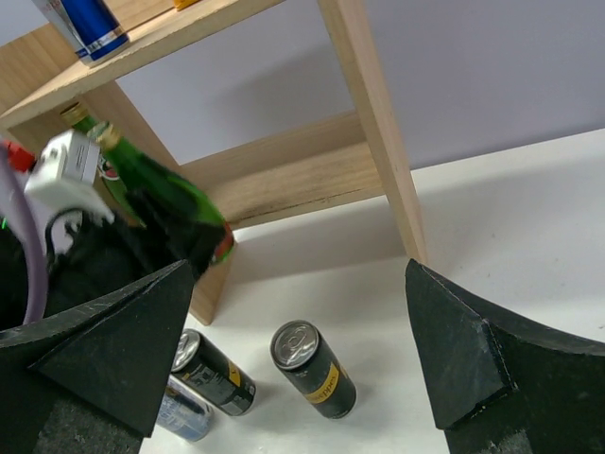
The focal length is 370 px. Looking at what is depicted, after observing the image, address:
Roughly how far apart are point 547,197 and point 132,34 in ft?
2.052

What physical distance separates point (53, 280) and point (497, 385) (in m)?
0.304

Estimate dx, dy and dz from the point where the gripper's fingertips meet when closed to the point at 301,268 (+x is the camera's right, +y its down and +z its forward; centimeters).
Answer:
(-1.1, 5.8, 52.0)

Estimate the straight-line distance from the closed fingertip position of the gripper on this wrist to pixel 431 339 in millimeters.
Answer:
57

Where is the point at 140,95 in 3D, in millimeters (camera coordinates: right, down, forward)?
(-335, -256, 727)

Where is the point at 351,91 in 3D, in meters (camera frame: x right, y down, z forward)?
(0.037, -0.120, 0.333)

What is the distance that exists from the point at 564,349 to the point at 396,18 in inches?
24.03

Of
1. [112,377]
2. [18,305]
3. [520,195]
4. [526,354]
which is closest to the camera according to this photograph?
[526,354]

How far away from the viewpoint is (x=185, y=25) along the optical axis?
314mm

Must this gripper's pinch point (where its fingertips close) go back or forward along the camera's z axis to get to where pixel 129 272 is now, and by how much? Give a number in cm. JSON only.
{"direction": "forward", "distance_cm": 16.5}

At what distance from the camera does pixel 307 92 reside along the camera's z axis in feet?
2.197

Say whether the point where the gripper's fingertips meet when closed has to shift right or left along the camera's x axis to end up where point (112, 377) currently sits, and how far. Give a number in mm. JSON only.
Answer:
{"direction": "left", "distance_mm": 44}

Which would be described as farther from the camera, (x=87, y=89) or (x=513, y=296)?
(x=513, y=296)

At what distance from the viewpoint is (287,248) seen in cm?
72.3

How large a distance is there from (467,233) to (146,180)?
465mm

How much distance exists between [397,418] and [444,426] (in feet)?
1.225

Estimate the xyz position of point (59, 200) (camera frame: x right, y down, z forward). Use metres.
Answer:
(-0.197, -0.020, 0.289)

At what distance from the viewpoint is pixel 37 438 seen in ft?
0.232

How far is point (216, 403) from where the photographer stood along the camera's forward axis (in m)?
0.481

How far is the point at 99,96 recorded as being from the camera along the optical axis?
522 millimetres

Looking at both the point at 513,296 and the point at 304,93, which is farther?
the point at 304,93

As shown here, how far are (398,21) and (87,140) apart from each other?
48.0 centimetres

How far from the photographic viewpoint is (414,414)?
16.80 inches

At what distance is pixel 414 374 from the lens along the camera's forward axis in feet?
1.507

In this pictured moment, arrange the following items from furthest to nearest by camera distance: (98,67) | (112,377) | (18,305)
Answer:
(98,67) > (18,305) > (112,377)

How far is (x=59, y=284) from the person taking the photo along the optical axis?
27.4cm

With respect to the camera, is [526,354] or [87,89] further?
[87,89]
